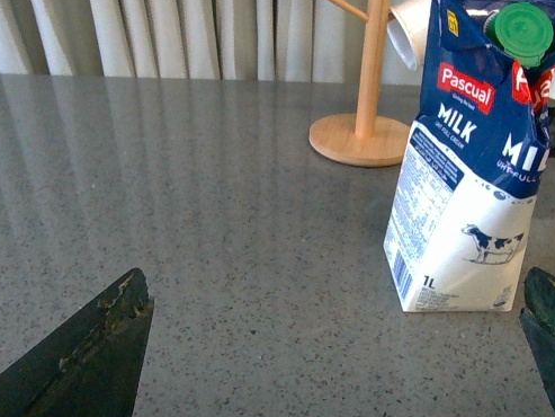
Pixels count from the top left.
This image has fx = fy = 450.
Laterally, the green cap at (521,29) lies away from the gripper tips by 0.11 m right.
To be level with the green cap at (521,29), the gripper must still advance 0.15 m.
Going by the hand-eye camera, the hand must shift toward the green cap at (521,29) up.
